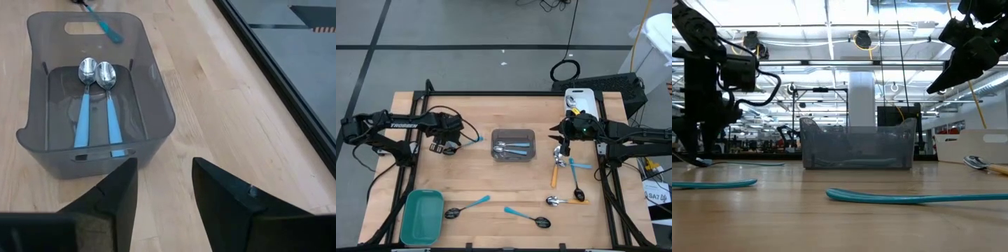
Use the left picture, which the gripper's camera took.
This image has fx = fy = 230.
L/R of the bin at pixel 92,91 w.r.t. gripper: left
lens-to-bin at pixel 92,91 distance (centimetres): 32.0
